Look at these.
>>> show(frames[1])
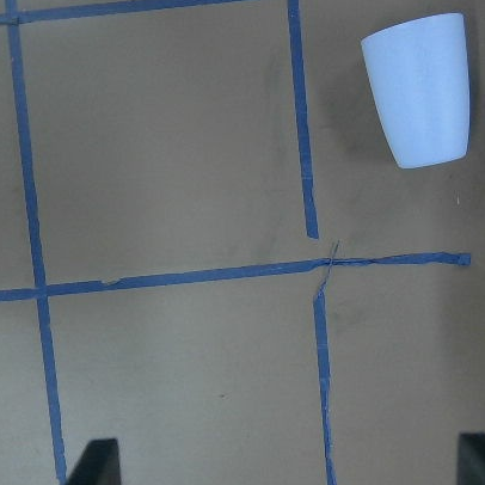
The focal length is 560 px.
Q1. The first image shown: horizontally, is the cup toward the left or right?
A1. right

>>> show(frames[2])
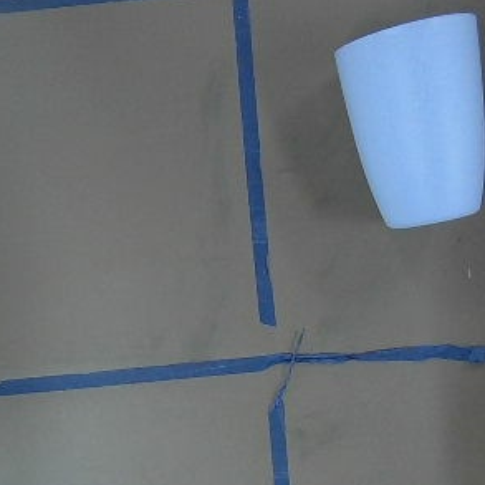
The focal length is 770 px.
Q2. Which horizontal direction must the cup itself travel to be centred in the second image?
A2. left

